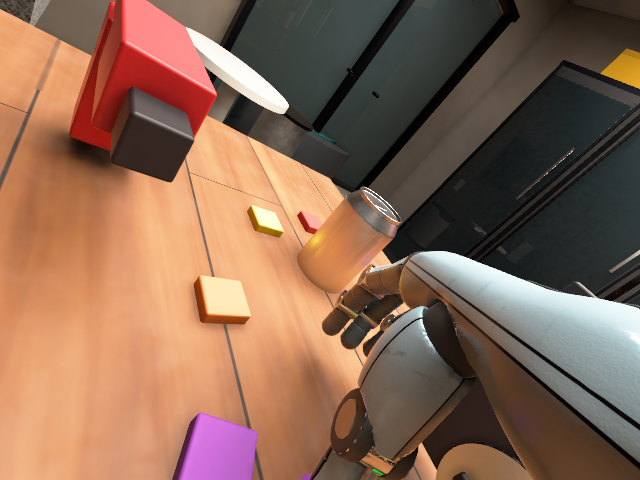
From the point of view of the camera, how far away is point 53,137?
0.250m

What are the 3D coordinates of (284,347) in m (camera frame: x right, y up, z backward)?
(-0.027, -0.082, -0.241)

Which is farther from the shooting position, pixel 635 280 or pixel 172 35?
pixel 635 280

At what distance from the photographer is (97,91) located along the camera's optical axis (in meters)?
0.164

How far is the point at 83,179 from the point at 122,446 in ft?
0.630

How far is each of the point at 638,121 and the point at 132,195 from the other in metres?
3.125

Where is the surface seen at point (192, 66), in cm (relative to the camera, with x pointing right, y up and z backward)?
(-7.0, 9.5, -17.3)

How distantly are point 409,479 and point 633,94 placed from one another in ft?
10.003

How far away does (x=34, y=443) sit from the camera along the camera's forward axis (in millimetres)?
122

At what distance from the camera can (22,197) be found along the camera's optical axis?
194mm

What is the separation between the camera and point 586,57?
11.178 ft

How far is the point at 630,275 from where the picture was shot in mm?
1959

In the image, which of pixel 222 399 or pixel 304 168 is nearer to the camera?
pixel 222 399

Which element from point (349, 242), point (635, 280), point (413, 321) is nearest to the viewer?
point (413, 321)

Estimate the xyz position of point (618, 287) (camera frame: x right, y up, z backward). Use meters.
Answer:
(1.885, -0.300, -1.986)

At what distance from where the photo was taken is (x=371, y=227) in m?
0.300

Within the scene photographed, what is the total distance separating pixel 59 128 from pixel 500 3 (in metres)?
4.399

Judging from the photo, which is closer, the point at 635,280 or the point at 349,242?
the point at 349,242

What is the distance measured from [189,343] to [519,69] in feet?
16.336

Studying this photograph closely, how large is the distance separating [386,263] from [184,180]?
33.9 cm

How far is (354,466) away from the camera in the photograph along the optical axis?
10.6cm

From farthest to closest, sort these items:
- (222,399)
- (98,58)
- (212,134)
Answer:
1. (212,134)
2. (98,58)
3. (222,399)

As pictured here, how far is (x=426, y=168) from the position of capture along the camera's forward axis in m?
4.503
